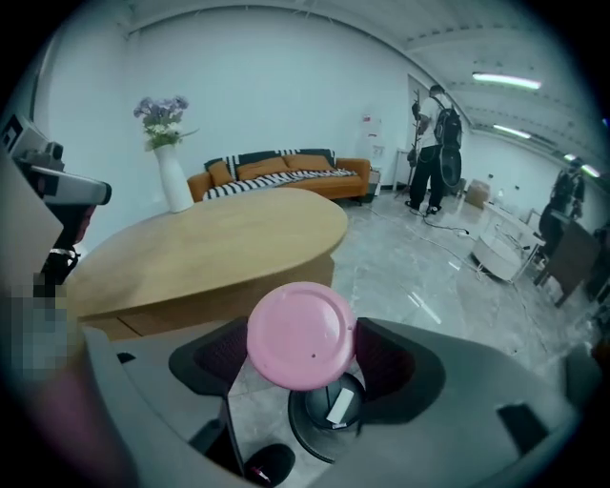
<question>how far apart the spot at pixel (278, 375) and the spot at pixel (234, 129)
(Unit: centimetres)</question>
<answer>187.6 centimetres</answer>
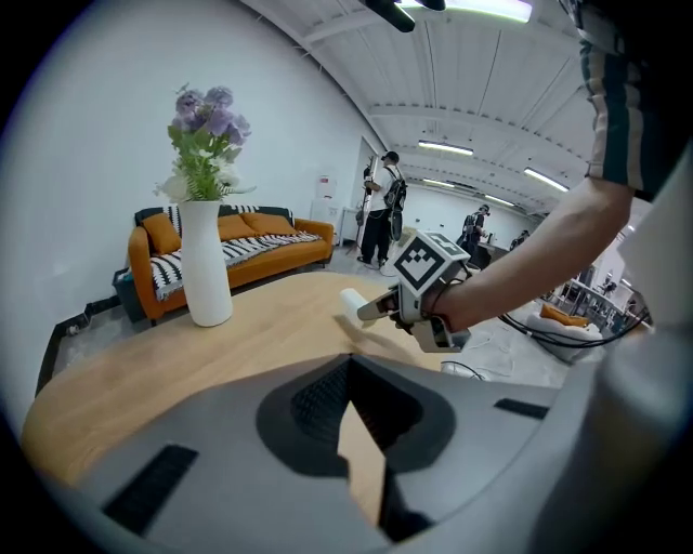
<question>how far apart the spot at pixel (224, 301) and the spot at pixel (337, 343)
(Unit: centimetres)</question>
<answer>24.1 centimetres</answer>
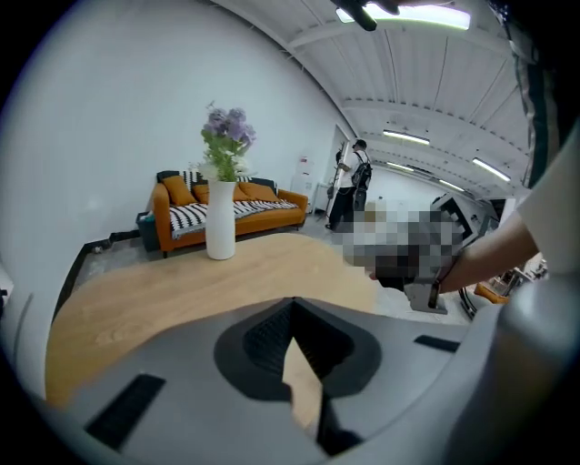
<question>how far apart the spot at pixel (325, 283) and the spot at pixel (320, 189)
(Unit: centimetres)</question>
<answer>299.6 centimetres</answer>
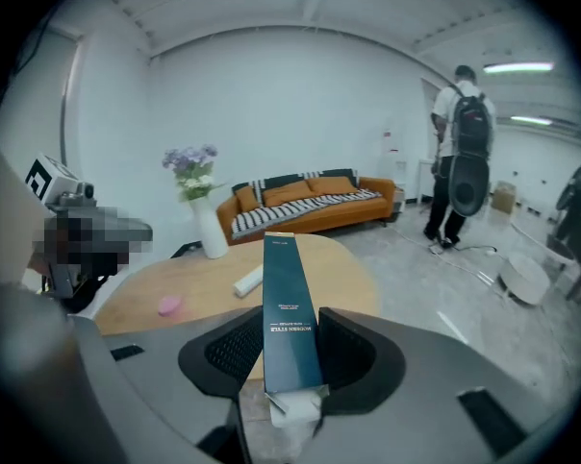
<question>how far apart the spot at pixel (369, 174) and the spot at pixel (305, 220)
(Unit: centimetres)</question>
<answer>134.0 centimetres</answer>
